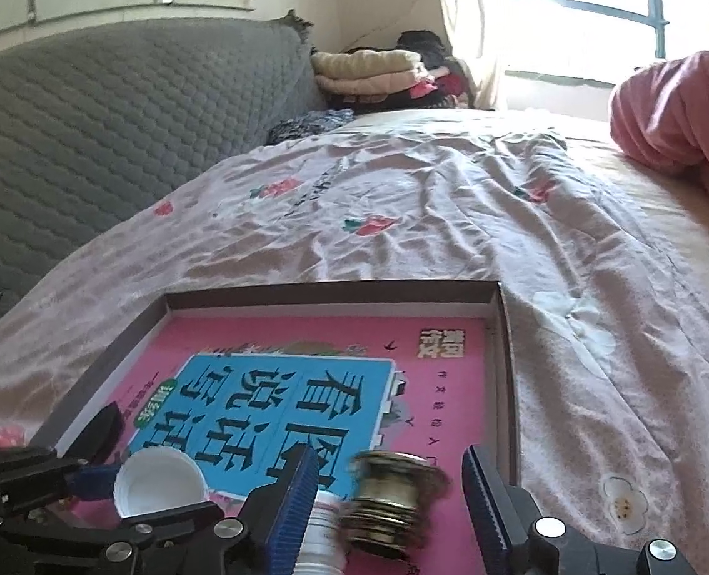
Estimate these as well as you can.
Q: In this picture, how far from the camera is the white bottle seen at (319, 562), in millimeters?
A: Approximately 113 mm.
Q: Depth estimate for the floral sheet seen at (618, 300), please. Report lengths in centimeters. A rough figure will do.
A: Approximately 26 cm.
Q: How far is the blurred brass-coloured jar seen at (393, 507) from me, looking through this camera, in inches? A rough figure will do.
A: Approximately 5 in.
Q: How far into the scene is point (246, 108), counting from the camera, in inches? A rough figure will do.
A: Approximately 48 in.
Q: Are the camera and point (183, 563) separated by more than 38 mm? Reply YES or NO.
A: YES.
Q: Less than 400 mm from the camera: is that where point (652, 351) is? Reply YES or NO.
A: YES.
